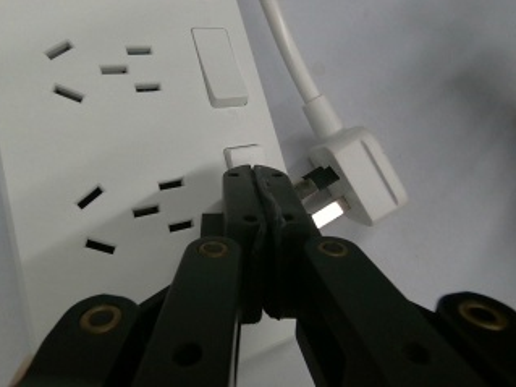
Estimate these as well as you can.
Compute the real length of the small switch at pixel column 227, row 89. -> 2.9 cm
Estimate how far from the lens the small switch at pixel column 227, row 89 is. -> 11.6 cm
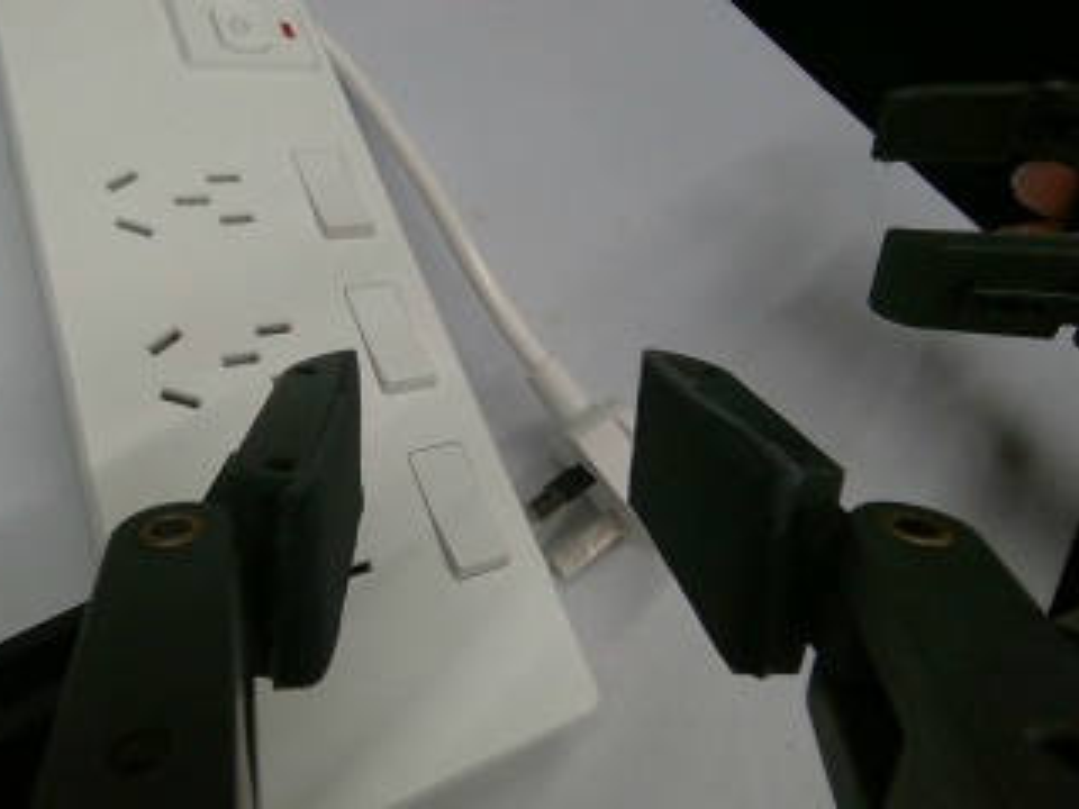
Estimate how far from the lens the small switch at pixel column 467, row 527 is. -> 15.6 cm
